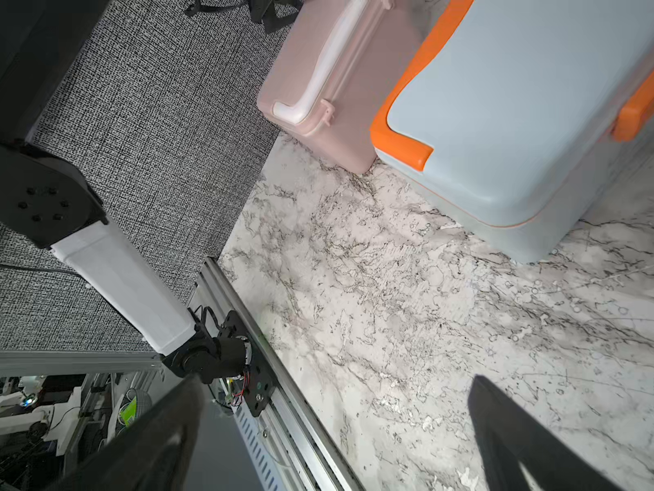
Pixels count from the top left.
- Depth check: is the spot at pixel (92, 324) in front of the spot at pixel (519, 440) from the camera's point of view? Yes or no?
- no
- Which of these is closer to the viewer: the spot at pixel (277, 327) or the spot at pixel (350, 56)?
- the spot at pixel (350, 56)
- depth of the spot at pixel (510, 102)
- roughly 18.0 centimetres
